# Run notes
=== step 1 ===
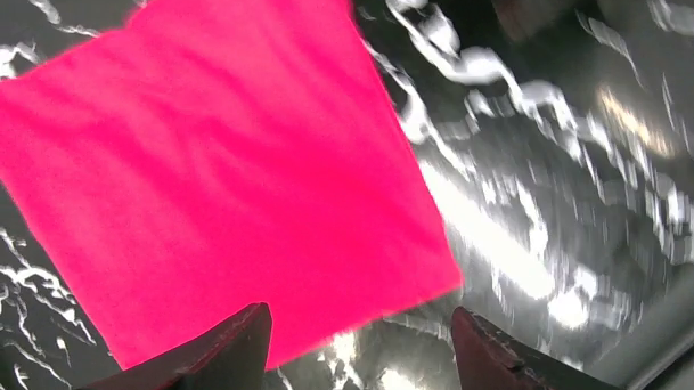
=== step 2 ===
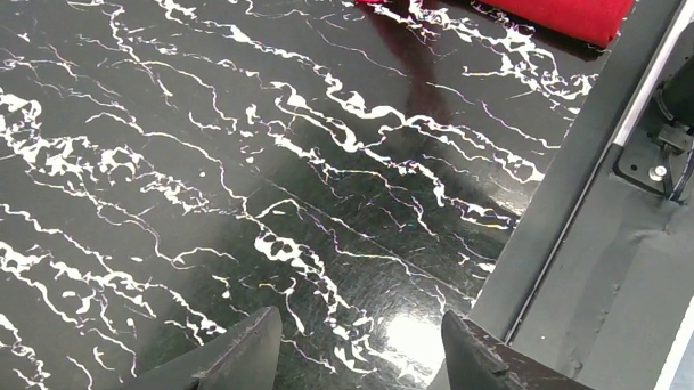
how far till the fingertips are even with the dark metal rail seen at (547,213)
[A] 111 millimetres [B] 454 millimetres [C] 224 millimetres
C
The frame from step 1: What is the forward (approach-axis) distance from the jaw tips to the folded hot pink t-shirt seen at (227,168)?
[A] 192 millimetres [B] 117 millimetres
B
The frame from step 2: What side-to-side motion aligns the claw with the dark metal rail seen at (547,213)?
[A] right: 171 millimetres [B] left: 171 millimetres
A
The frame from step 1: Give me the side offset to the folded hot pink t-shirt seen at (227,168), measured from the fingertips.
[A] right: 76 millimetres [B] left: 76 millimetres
B
